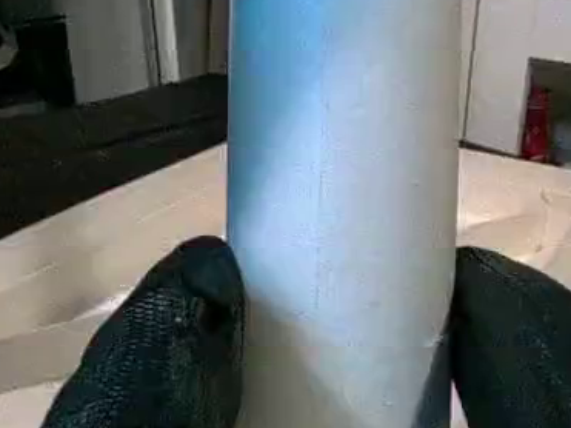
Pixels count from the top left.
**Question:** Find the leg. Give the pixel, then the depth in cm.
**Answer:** (333, 214), 10 cm

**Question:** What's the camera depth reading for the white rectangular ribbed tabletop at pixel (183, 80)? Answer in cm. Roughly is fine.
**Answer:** I don't see the white rectangular ribbed tabletop anywhere in the frame.

